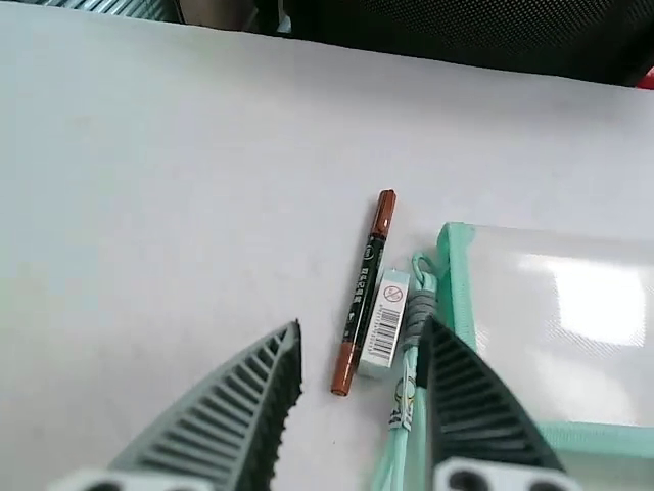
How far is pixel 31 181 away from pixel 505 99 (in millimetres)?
368

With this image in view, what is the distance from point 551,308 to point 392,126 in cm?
18.0

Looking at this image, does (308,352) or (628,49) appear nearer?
(308,352)

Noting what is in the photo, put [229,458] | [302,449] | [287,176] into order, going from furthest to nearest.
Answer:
[287,176] → [302,449] → [229,458]

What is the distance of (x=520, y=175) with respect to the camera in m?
0.333

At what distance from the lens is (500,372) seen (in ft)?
0.804

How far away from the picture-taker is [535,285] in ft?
0.908

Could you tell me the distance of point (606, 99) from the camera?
0.386 meters

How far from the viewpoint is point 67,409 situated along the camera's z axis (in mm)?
230

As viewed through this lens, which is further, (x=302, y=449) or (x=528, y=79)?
(x=528, y=79)

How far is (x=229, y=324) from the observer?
0.850 feet

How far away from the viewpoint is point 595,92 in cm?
39.2

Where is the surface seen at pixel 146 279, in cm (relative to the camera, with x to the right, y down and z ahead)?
(-10.8, 1.9, 27.6)

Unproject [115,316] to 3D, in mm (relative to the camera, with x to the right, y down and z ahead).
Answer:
(-119, 39, 261)

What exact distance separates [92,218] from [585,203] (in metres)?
0.330

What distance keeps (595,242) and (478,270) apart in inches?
3.20

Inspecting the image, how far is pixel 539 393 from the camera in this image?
9.41 inches

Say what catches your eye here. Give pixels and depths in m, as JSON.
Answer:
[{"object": "pouch", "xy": [557, 327], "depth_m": 0.261}, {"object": "marker", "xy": [367, 291], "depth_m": 0.260}]
